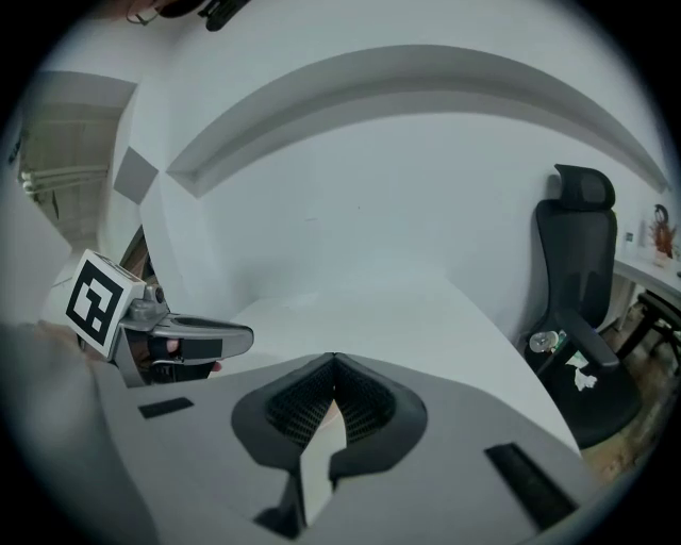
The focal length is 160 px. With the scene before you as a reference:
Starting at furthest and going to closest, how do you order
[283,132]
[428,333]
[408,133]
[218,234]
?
[218,234] > [283,132] > [408,133] > [428,333]

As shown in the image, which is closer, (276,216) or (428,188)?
(428,188)

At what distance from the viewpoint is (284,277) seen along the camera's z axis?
0.632 metres

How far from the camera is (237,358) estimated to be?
0.333 meters

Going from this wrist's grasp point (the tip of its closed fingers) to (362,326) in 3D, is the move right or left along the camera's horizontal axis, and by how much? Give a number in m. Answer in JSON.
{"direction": "right", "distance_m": 0.061}

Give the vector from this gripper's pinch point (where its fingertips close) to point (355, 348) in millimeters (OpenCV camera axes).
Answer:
(40, 103, 205)

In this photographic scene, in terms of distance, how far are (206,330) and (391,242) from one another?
0.503 metres

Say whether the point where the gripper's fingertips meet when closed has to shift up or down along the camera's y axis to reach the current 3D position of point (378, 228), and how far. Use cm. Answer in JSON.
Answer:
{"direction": "up", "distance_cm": 19.4}

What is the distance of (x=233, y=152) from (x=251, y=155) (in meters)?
0.110

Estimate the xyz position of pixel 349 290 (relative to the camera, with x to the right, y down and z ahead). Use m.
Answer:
(0.034, 0.064, 0.581)

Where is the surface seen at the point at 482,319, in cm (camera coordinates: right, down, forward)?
(31.0, 10.3, 27.6)

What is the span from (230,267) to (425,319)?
2.669 feet

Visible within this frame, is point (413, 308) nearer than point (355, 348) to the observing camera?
No

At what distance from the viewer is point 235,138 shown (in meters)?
0.477

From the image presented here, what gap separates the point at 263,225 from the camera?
577 mm

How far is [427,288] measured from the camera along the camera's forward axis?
1.518 feet

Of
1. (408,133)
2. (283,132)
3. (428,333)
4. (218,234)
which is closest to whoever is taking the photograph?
(428,333)

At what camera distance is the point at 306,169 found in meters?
0.478

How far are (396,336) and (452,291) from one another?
249 millimetres

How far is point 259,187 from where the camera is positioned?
531mm

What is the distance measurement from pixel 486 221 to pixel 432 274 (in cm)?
25.8

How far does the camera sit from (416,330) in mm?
316

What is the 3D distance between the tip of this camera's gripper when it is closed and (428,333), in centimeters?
27.8

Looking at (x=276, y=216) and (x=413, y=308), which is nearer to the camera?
(x=413, y=308)

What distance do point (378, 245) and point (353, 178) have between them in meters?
0.228

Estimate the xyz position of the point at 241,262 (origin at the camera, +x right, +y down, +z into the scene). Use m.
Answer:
(-0.447, -0.046, 0.659)

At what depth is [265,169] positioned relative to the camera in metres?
0.504
